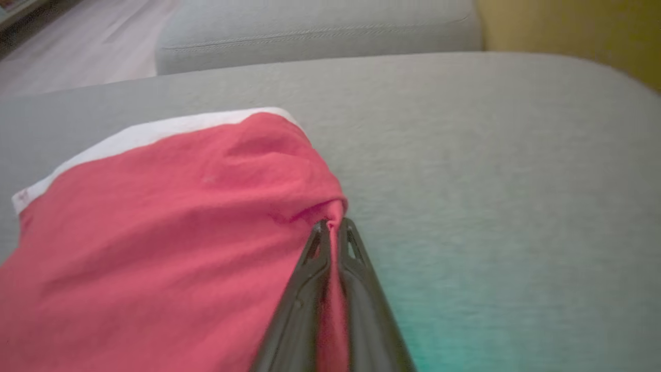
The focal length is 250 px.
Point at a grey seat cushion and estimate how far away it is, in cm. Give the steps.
Pixel: (221, 34)
Endpoints: (159, 38), (476, 14)
Size in the image = sqrt((476 - 159)^2 + (38 - 14)^2) = 318 px
True size ≈ 53.1 cm
Depth = focal length * true size / size in the image = 250 * 53.1 / 318 = 41.7 cm
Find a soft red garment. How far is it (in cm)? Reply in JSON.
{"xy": [145, 272], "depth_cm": 12.5}
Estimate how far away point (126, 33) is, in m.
1.359
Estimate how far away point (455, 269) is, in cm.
12.9
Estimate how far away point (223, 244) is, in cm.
13.3
